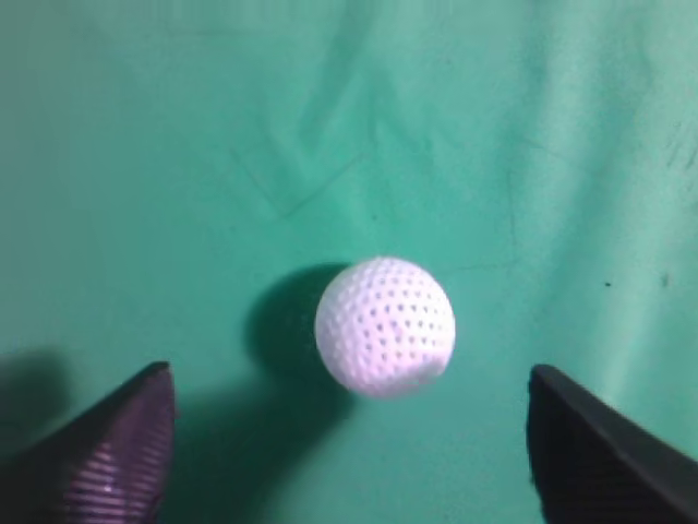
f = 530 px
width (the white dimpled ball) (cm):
4
